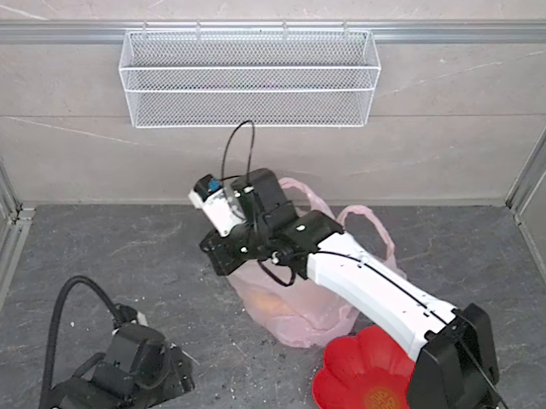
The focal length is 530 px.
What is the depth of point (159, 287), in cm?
107.8
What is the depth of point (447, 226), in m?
1.198
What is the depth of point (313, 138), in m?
1.124
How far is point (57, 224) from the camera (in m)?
1.199
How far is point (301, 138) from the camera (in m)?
1.131
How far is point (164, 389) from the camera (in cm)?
75.2
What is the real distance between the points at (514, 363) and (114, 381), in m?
0.745
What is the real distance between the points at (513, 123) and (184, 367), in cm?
85.4
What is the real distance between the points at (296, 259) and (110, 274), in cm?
54.6
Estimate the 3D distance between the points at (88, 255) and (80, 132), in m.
0.261
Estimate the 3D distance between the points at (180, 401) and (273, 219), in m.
0.401
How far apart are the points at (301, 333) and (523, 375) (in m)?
0.412
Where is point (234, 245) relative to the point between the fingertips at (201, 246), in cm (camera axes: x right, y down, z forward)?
5.7, -0.1, -10.9
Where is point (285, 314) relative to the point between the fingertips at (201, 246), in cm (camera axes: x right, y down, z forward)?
14.9, 12.6, 7.3
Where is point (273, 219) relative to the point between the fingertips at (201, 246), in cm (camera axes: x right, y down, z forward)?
11.0, -3.6, -19.0
